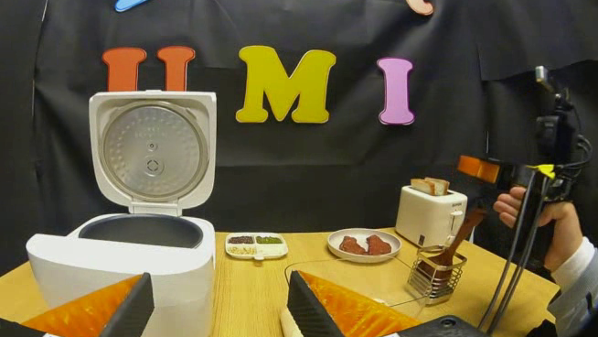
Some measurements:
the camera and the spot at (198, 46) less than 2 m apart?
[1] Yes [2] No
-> [1] Yes
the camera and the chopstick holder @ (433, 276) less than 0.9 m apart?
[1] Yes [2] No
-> [1] Yes
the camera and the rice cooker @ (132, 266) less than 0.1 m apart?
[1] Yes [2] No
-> [2] No
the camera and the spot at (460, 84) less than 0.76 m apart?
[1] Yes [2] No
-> [2] No
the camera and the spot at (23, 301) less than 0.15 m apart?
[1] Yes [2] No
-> [2] No
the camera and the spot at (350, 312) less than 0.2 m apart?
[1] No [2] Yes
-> [2] Yes
